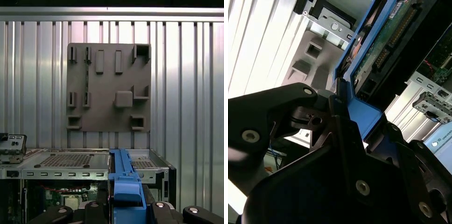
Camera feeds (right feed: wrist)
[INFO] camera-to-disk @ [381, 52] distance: 13.0 centimetres
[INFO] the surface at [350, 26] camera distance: 25.0 centimetres
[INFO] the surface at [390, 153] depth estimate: 10.6 centimetres
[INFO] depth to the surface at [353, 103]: 13.5 centimetres
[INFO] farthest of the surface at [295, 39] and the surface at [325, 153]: the surface at [295, 39]
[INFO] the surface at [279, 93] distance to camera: 10.0 centimetres
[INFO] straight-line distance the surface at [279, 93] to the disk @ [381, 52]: 7.6 centimetres
